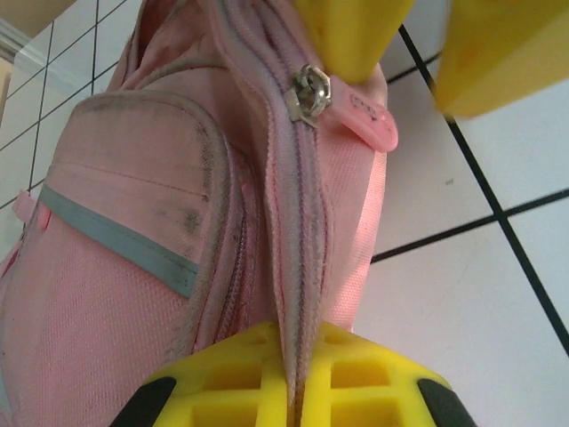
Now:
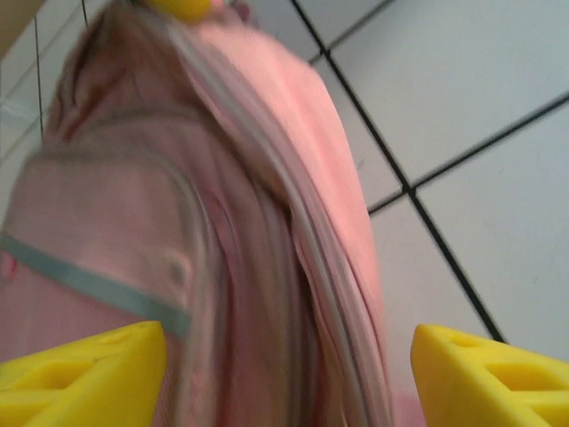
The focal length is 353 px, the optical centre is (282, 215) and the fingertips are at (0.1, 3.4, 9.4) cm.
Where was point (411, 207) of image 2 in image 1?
[500, 234]
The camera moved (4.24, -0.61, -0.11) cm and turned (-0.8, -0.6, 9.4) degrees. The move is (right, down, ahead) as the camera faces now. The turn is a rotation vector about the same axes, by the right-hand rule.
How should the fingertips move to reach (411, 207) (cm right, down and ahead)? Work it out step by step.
In image 1: (500, 234)
Lens distortion: small
Corrected for the turn = (500, 234) rotated by (0.8, 0.6, -9.4) degrees = (505, 193)
Shift in x = 505 - 411 = 94 px
Pixels from centre = 505 - 282 = 223 px
Depth = (focal length × move right - pixels from centre × move ahead) / shift = (353 × 4.24 - 223 × (-0.11)) / 94 = (1496.72 - (-24.53)) / 94 = 1521.25 / 94 = 16.2 cm
Right of the camera = (x - centre x) × depth / focal length = (411 - 282) × 16.2 / 353 = 5.9 cm
Down from the camera = (y - centre y) × depth / focal length = (207 - 215) × 16.2 / 353 = -0.4 cm
From the fingertips = (right, down, depth) - fingertips = (5.9, -0.4, 16.2) - (0.1, 3.4, 9.4) = (5.8, -3.8, 6.8) cm
Would the fingertips close on that exact spot? no
